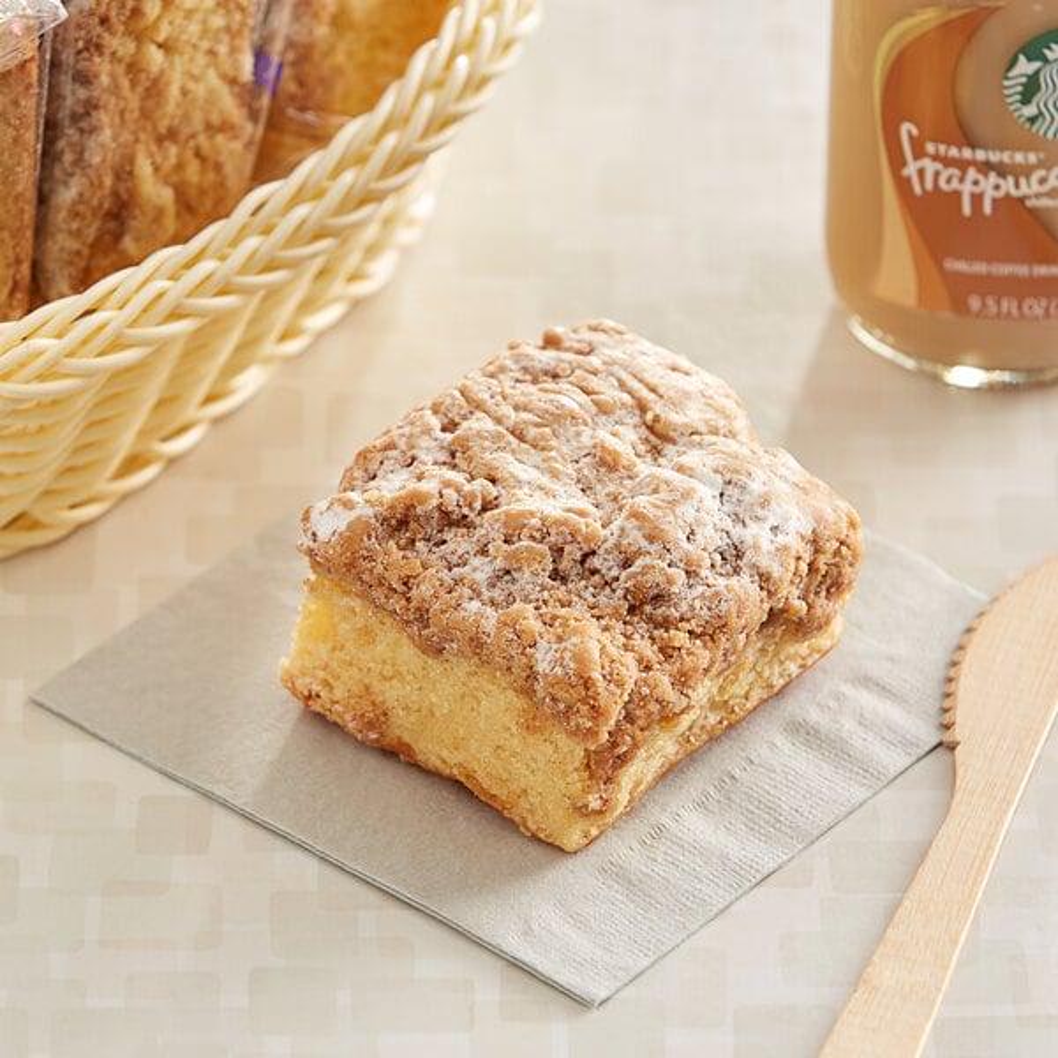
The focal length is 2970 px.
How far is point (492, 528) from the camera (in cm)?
52.9
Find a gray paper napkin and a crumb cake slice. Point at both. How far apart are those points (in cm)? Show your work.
Gray paper napkin: pixel (445, 831), depth ≈ 53.5 cm
Crumb cake slice: pixel (568, 577), depth ≈ 52.5 cm
Gap across the image ≈ 5.1 cm
Depth gap = 53.5 - 52.5 = 1.0 cm
Distance = √(gap across the image² + depth gap²) = √(5.1² + 1.0²) = 5.2 cm
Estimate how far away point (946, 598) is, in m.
0.58
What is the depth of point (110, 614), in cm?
58.4
